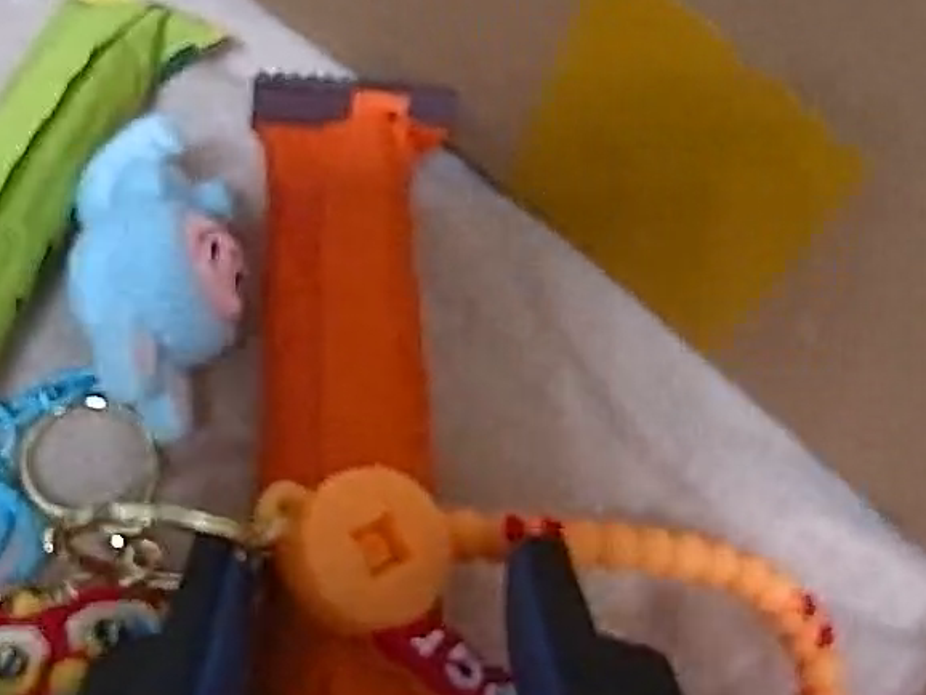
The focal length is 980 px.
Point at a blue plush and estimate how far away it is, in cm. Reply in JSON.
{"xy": [161, 273], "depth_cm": 14.9}
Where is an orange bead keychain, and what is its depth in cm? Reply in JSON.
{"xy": [697, 561], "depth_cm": 14.0}
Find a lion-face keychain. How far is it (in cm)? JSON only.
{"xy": [24, 641], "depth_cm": 11.7}
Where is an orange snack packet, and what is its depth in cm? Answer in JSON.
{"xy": [345, 313], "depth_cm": 15.2}
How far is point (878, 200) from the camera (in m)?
0.130
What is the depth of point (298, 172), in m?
0.170
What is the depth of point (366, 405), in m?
0.144
